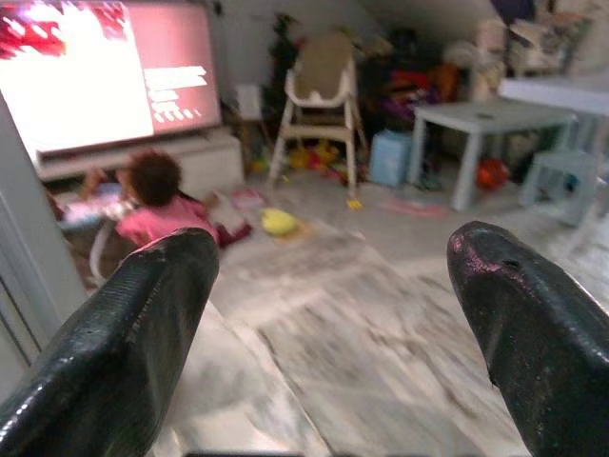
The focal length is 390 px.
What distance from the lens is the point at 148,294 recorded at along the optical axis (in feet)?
0.217

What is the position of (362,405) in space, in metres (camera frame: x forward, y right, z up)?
(1.025, 0.148, -0.472)

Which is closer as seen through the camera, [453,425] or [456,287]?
[456,287]

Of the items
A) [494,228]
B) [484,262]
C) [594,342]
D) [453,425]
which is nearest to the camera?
[594,342]

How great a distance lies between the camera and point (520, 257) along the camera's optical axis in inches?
2.91

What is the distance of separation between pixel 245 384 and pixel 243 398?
4.6cm

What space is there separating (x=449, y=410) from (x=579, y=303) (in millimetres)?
1103

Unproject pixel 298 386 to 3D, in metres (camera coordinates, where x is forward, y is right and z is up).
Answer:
(1.077, -0.023, -0.442)

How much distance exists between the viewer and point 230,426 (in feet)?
3.201

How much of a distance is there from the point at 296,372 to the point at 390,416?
285 mm

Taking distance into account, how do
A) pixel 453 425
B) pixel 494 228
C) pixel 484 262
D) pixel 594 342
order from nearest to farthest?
pixel 594 342 < pixel 484 262 < pixel 494 228 < pixel 453 425

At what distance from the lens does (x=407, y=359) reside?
45.67 inches

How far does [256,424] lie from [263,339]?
0.962ft

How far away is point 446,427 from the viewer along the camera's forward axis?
3.168 feet

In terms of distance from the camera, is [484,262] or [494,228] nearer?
[484,262]

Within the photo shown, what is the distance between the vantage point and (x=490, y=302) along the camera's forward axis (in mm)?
78

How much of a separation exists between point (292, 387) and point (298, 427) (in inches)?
4.64

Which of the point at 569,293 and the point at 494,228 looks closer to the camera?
the point at 569,293

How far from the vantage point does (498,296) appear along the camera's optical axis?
0.076 metres

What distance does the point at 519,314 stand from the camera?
6.9 centimetres

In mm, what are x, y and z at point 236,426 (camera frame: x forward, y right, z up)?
(976, -177, -502)

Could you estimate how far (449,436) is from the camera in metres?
0.946

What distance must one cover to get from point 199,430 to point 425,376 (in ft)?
2.071
